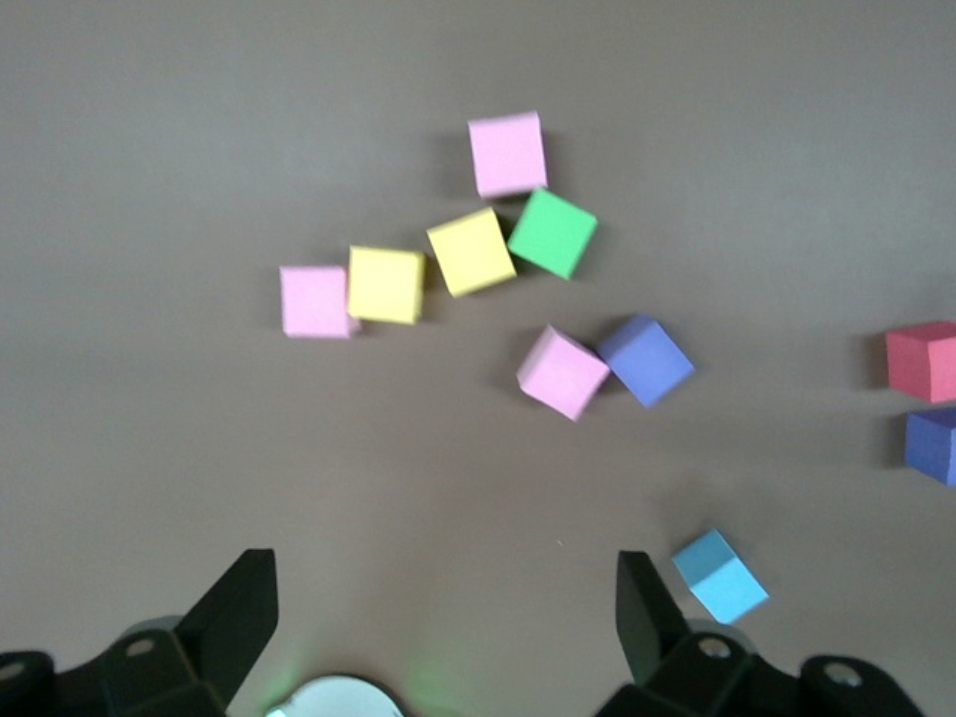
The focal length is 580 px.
Which direction, left or right, do you sweep the green block at (553,232) to get it farther from the gripper, as the camera sees it?
Options: left | right
right

Which side of the green block at (553,232) is its near side to the gripper, left or right, as the camera sees it?
Options: right | left
left

